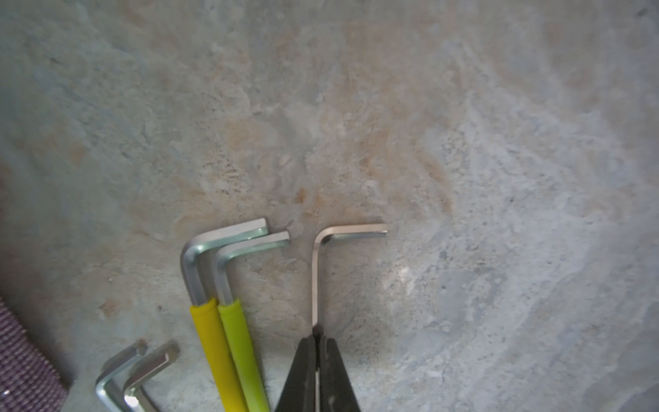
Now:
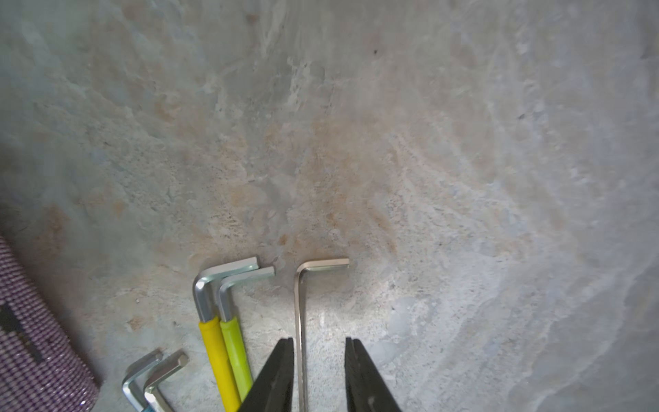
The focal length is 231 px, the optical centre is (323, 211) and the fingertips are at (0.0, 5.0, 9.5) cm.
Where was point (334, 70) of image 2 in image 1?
out of view
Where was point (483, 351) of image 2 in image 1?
[557, 340]
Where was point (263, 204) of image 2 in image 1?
[274, 147]
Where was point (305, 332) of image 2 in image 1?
[328, 319]
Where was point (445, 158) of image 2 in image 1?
[527, 77]
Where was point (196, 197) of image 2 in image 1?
[181, 138]
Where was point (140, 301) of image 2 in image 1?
[114, 280]
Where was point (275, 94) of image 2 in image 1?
out of view
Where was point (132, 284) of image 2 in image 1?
[102, 258]
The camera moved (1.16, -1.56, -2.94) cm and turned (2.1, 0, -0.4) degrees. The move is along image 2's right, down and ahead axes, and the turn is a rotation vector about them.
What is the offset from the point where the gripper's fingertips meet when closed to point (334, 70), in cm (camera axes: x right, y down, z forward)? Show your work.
In image 1: out of view, so can't triangulate
Depth by eye ≈ 10.4 cm
Right of the camera ≈ 0.5 cm
Down from the camera ≈ -6.0 cm
From the fingertips = (right, down, depth) − fingertips = (0.5, -6.0, 10.4) − (0.0, 5.0, 9.5) = (0.5, -11.0, 0.9) cm
Between the fingers? no
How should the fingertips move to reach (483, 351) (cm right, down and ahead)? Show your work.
In image 1: (557, 340)
Lens distortion: small
With the camera's turn undone = (557, 340) rotated by (-2.1, 0, 0.4) degrees = (561, 353)
Parallax in x = 561 − 483 = 78 px
Pixels from centre = 561 − 323 = 238 px
Depth = (focal length × move right − pixels from centre × move ahead) ÷ parallax = (231 × 1.16 − 238 × (-2.94)) ÷ 78 = (267.96 − (-699.72)) ÷ 78 = 967.68 ÷ 78 = 12.4 cm
Right of the camera ≈ 8.6 cm
Down from the camera ≈ 7.0 cm
From the fingertips = (right, down, depth) − fingertips = (8.6, 7.0, 12.4) − (0.0, 5.0, 9.5) = (8.6, 2.0, 2.9) cm
Between the fingers? no
